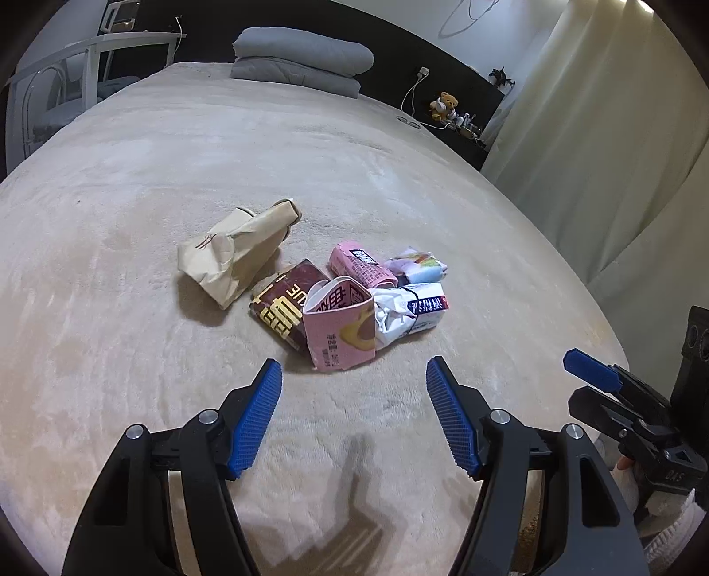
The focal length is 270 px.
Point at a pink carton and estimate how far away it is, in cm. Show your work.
Pixel: (343, 335)
Opposite edges: (305, 330), (373, 316)
Apparent size = sqrt((373 - 305)^2 + (330 - 316)^2) = 69 px
Actual size: about 3.9 cm
Distance from the camera = focal length * actual size / apparent size = 270 * 3.9 / 69 = 15.3 cm
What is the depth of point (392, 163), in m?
0.476
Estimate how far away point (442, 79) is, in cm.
145.0
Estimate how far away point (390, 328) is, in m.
0.177
